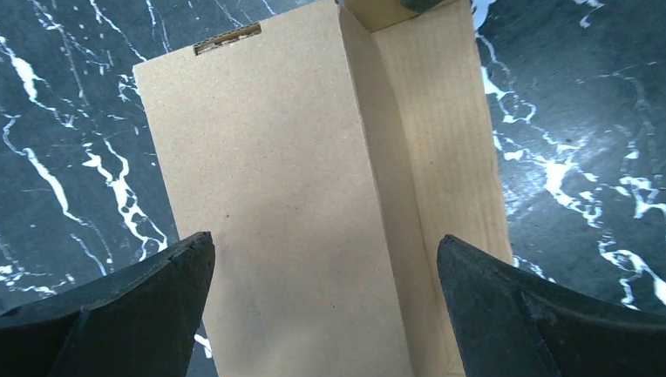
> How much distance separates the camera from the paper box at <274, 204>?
14.9 cm
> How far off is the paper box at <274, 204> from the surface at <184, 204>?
4.1 cm
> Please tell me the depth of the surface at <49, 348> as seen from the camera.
6.2 cm
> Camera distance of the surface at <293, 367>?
15.1 cm
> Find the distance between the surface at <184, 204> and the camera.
15.9 cm
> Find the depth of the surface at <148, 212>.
22.8 cm
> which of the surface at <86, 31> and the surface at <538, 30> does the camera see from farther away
The surface at <86, 31>
